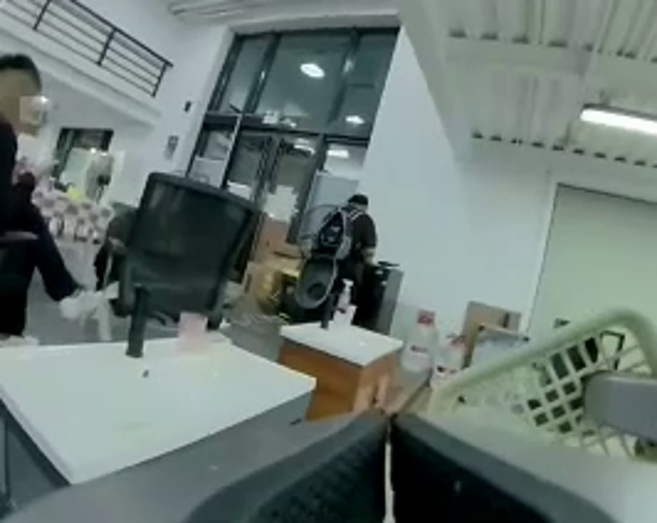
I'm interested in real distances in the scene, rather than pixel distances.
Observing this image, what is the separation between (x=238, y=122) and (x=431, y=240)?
3793 mm

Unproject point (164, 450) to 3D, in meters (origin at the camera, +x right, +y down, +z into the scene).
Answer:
(-0.278, 0.314, 0.581)

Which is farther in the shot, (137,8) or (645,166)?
(137,8)

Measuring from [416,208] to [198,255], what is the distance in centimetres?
323.0

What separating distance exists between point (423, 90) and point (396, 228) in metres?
1.867

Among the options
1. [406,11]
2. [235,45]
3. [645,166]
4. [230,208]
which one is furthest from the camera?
[235,45]

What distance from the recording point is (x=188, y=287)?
64.62 inches

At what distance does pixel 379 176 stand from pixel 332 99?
168.4cm

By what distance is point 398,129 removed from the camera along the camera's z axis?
450.2 cm

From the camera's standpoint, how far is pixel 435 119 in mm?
4309

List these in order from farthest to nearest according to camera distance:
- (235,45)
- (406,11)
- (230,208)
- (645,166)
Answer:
(235,45) → (645,166) → (406,11) → (230,208)

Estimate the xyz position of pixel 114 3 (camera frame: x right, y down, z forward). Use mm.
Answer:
(-3754, -4212, 5143)

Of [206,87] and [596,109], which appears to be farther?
[206,87]

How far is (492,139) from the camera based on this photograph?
3.967 meters

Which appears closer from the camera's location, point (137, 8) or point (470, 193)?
point (470, 193)

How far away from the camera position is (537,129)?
332.6 cm

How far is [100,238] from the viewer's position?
2.704 metres

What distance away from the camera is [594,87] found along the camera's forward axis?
2159 mm

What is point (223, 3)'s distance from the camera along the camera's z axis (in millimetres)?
5637

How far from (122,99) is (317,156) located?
3.686 m

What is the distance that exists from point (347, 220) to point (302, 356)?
1.636 meters

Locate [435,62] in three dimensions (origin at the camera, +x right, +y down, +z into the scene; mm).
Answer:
(748, -1441, 2385)

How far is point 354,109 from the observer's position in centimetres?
517.7
